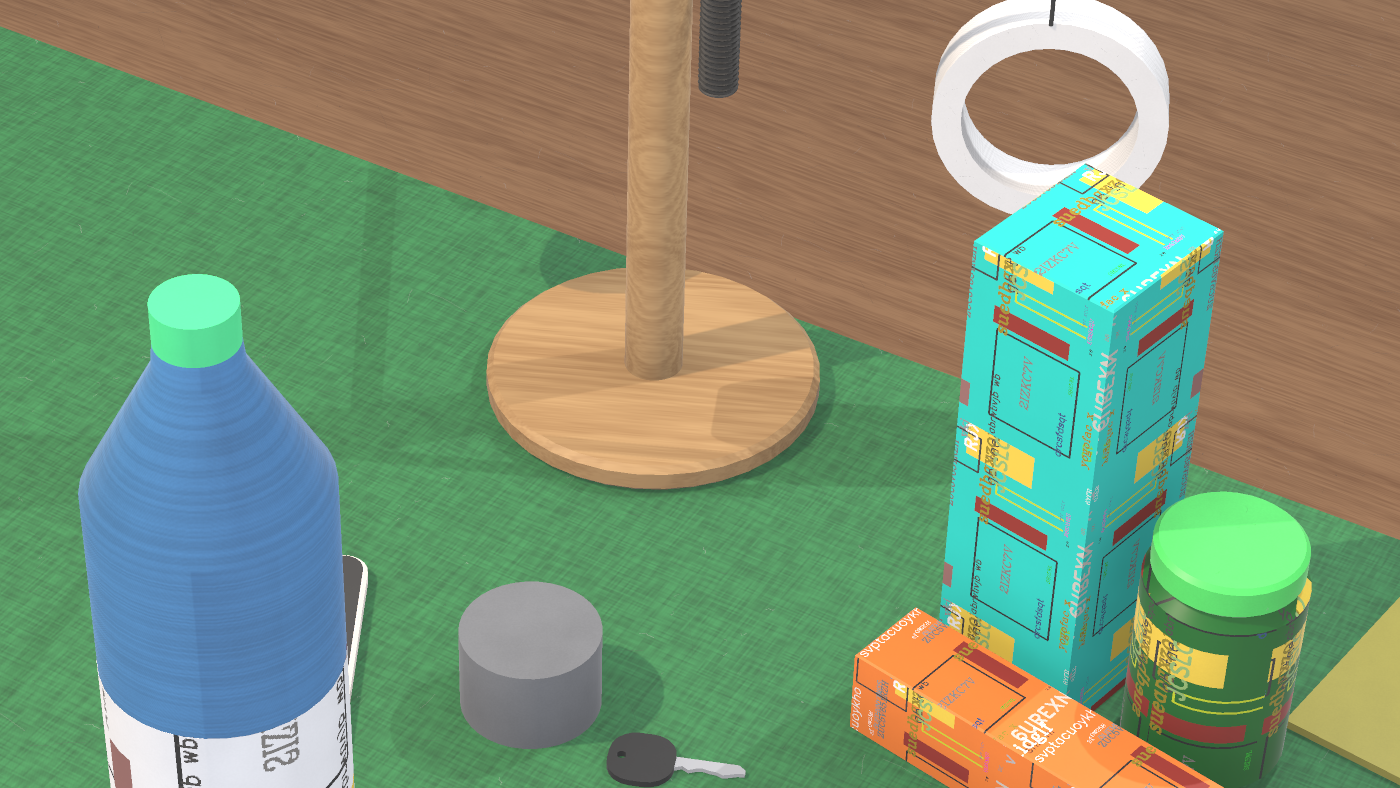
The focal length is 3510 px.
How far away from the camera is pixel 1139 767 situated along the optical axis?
137.3 centimetres

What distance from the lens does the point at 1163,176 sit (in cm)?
289.3

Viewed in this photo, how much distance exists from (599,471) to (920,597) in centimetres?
15.6

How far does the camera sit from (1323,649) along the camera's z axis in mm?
1489

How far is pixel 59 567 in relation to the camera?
1509mm

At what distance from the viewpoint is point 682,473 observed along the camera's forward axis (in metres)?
1.55

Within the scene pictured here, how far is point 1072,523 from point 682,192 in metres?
0.27

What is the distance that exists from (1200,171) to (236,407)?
72.53 inches

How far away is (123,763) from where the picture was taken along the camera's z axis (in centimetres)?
124.0

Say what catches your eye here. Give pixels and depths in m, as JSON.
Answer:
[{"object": "jar", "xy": [1219, 635], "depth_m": 1.361}, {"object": "box", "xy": [1074, 423], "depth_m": 1.347}]

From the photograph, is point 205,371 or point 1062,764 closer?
point 205,371

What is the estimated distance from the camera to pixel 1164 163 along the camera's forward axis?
2908 millimetres

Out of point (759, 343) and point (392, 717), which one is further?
point (759, 343)

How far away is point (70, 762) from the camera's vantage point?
141.8cm

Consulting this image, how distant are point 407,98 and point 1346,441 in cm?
84.8

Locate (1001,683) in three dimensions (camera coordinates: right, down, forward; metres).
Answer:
(0.121, 0.116, 1.408)

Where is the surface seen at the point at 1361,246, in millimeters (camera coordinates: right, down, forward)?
(532, -119, 2824)

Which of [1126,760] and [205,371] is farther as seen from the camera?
[1126,760]
